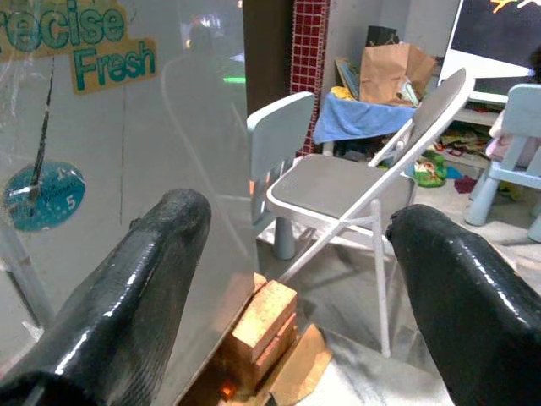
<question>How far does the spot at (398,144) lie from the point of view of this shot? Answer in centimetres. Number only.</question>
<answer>104.7</answer>
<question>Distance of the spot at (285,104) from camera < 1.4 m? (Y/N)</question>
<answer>Y</answer>
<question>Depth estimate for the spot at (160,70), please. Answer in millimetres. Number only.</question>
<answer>431</answer>
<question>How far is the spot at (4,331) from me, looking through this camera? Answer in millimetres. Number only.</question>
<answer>402</answer>
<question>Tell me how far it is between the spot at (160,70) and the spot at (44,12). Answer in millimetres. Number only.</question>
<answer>146</answer>
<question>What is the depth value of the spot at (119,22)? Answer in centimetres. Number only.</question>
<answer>36.3</answer>
